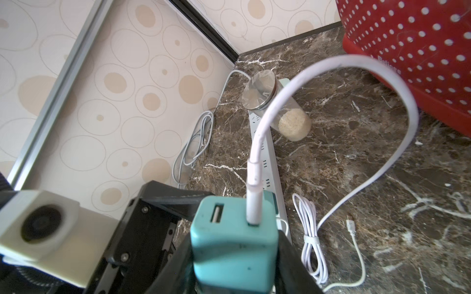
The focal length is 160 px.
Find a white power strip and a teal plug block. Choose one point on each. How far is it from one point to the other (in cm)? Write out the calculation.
White power strip: at (272, 183), depth: about 34.4 cm
Teal plug block: at (234, 247), depth: about 7.2 cm
Gap in the image plane: about 8.5 cm
Depth gap = 34.4 - 7.2 = 27.2 cm
Distance = sqrt(gap in the image plane^2 + depth gap^2) = sqrt(8.5^2 + 27.2^2) = 28.5 cm
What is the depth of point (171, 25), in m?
0.58
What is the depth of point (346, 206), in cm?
26.8
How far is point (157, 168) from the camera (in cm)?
64.5
